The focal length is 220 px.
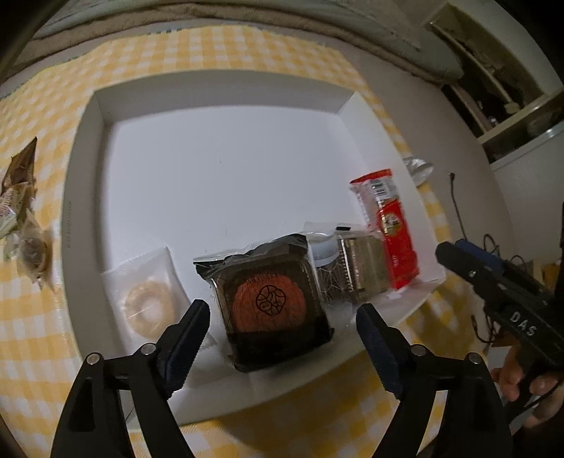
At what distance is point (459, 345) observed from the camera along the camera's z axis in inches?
8.00

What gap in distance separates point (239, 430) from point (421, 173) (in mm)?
331

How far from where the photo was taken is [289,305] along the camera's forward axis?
4.96 inches

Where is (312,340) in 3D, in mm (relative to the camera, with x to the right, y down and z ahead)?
(20, 57, 126)

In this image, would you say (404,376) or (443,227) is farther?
(443,227)

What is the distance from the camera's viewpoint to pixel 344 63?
0.26 meters

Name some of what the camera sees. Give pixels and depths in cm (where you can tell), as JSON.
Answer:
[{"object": "dark cake pack", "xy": [269, 303], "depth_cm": 12.3}, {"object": "clear wafer pack", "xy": [352, 264]}, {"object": "white tray", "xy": [218, 88]}, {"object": "ring biscuit", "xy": [148, 303]}]

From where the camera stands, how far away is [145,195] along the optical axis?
0.422 ft

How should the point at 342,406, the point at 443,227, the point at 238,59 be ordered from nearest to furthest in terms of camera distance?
the point at 342,406
the point at 238,59
the point at 443,227

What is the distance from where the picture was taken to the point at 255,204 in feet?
0.51

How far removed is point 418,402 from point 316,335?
0.09 m

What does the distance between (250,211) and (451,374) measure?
147 millimetres

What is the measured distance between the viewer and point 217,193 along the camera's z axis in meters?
0.15

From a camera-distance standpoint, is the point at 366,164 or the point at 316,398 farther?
the point at 366,164

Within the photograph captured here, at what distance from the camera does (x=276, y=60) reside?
0.20 metres

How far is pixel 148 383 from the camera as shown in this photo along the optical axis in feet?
0.17

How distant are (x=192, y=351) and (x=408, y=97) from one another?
1.903 ft

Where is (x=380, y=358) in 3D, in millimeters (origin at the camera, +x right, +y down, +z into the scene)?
(40, 44, 74)
